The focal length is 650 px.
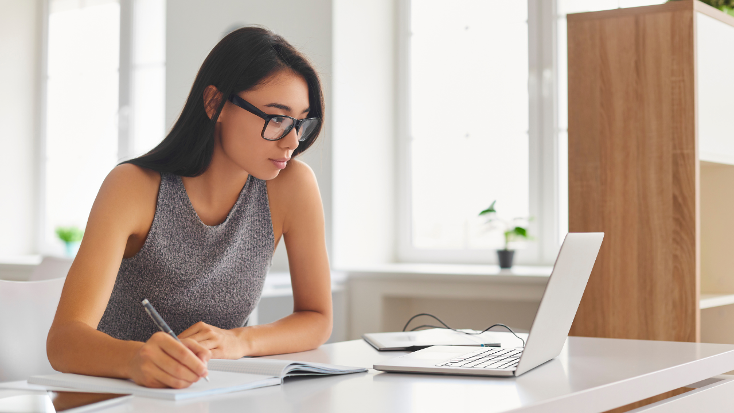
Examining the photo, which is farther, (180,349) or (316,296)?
(316,296)

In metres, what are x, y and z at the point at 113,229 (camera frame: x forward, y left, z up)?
(1.19, 0.46, -0.04)

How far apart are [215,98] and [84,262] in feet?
1.42

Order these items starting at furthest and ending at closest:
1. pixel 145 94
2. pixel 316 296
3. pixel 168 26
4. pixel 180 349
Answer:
pixel 145 94, pixel 168 26, pixel 316 296, pixel 180 349

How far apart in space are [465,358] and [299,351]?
36cm

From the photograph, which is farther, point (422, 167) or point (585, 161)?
point (422, 167)

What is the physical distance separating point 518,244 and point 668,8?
119cm

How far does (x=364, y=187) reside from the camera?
2.99 meters

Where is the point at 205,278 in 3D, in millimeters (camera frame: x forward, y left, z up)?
(1381, 344, -153)

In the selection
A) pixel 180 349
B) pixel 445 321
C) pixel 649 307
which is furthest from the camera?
pixel 445 321

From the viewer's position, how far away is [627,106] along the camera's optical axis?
202 cm

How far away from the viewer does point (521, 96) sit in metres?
2.88

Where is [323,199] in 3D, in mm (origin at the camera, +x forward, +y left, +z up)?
(2781, 188, 28)

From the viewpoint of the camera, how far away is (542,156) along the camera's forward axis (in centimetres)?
281

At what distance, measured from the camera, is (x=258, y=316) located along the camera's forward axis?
2.62 metres

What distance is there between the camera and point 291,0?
2.89 m

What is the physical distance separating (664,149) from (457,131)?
1.22 meters

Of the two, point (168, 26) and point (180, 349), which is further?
point (168, 26)

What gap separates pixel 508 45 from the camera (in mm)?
2924

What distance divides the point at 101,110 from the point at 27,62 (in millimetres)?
636

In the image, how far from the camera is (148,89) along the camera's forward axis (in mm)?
3871

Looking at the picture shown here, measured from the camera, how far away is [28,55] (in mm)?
4129

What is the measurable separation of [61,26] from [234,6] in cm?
174
